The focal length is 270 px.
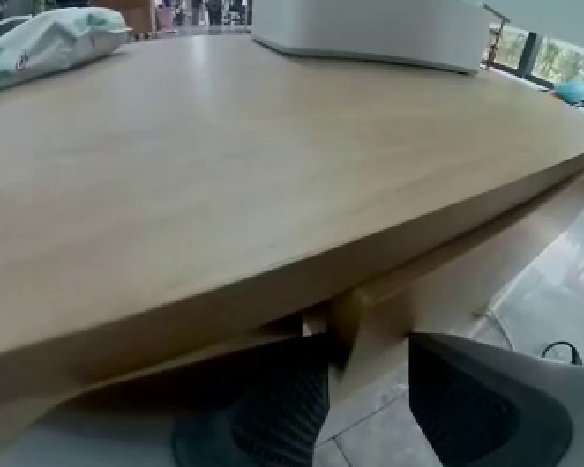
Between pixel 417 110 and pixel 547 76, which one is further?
pixel 547 76

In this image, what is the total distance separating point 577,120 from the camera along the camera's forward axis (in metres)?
0.154

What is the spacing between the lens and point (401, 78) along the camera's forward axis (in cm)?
16.2

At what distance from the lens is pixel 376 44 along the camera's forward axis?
20.2 cm

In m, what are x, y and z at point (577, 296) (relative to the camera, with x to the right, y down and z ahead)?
(0.762, 0.204, 0.461)

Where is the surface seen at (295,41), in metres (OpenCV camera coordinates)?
(-0.005, -0.157, 0.192)

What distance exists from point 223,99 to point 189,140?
41 mm

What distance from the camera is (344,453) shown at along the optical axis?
13.72 inches

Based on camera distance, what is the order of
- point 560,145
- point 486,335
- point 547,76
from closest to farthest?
point 560,145 → point 486,335 → point 547,76

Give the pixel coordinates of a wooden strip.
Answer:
(364,325)

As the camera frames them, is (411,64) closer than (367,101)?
No

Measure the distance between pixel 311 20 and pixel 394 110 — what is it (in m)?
0.143

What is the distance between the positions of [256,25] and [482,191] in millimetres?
339

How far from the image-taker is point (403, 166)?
65 millimetres

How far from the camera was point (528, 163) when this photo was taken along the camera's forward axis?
71mm

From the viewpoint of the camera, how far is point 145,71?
16.0 cm

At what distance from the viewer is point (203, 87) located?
12.2 cm

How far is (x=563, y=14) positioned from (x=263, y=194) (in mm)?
2361
